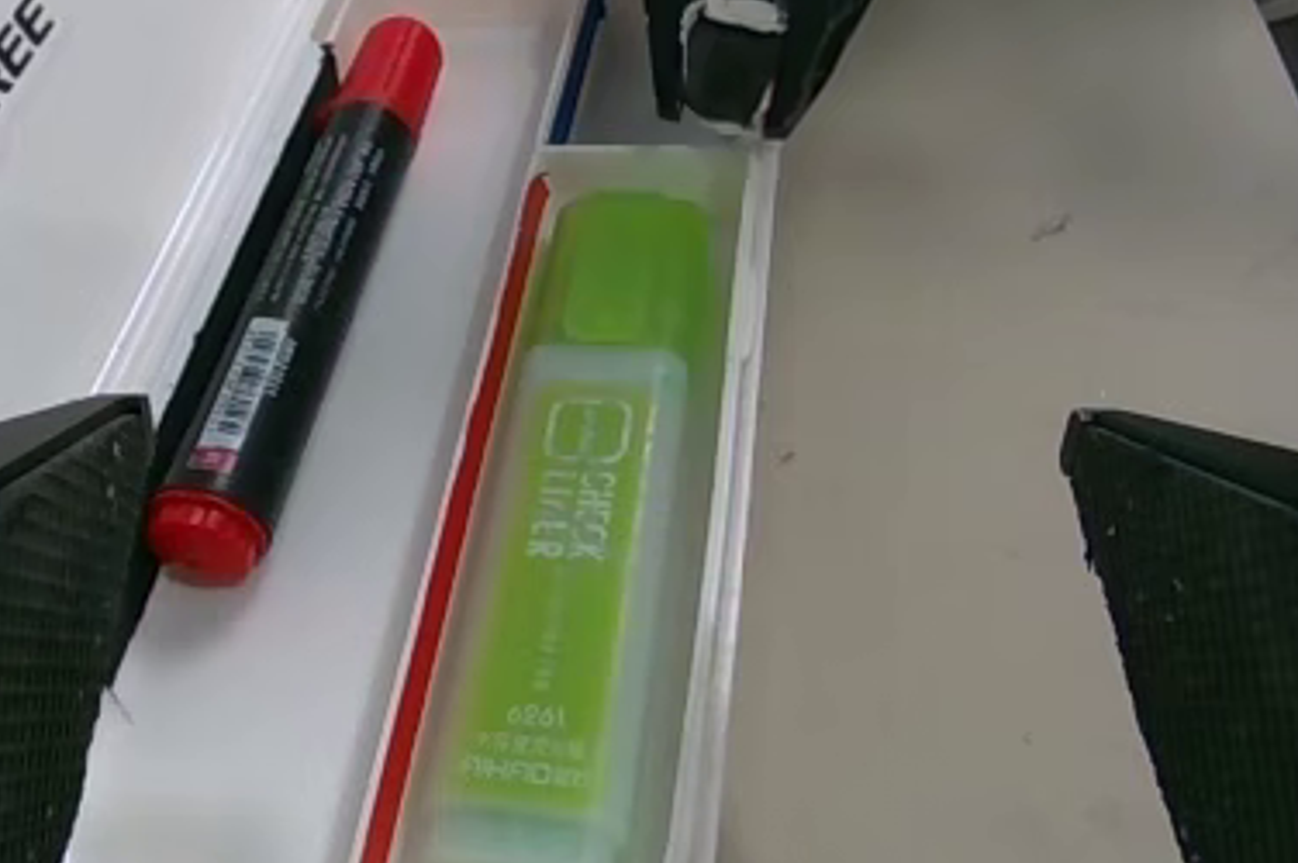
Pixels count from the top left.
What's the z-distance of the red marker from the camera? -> 218 mm.
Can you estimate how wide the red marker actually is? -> It measures about 16 mm.
